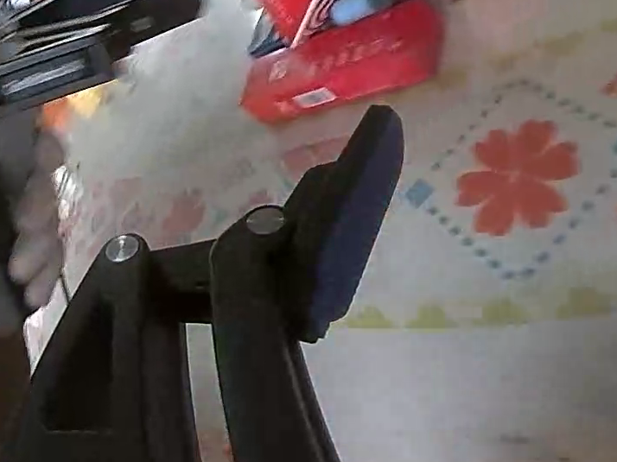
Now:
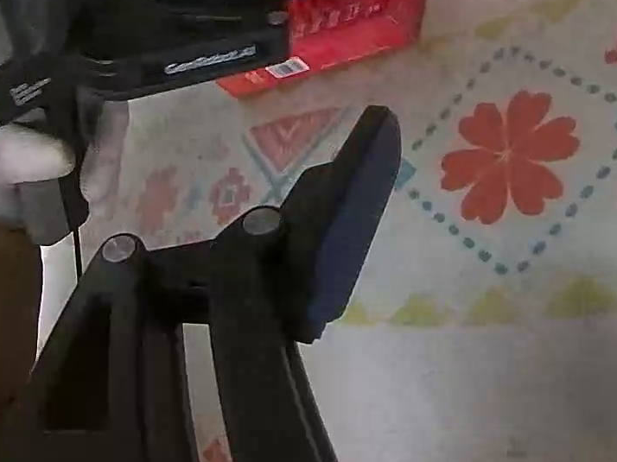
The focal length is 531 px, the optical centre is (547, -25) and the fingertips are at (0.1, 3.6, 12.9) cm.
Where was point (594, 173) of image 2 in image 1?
[594, 190]
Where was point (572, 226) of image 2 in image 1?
[573, 237]
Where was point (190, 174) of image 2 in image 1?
[218, 195]
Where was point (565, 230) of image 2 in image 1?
[567, 240]
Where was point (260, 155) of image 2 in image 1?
[288, 177]
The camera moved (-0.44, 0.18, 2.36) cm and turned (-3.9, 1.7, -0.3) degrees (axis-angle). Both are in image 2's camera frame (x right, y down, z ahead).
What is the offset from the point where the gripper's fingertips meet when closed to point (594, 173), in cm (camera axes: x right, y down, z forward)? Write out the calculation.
Same point in image 1: (594, 190)
Lens distortion: too large to triangulate
Depth by eye: about 16.9 cm
Right of the camera: about 1.6 cm
Down from the camera: about 6.6 cm
Offset = (right, down, depth) - fingertips = (1.6, 6.6, 16.9) - (0.1, 3.6, 12.9) = (1.5, 3.0, 4.0) cm
If I closed now, would that point be between the fingertips? no
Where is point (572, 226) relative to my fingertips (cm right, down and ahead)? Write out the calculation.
Same point in image 1: (573, 237)
Lens distortion: too large to triangulate
Depth by eye: about 15.8 cm
Right of the camera: about 0.8 cm
Down from the camera: about 8.1 cm
Offset = (right, down, depth) - fingertips = (0.8, 8.1, 15.8) - (0.1, 3.6, 12.9) = (0.7, 4.5, 2.9) cm
If I closed now, would that point be between the fingertips? no
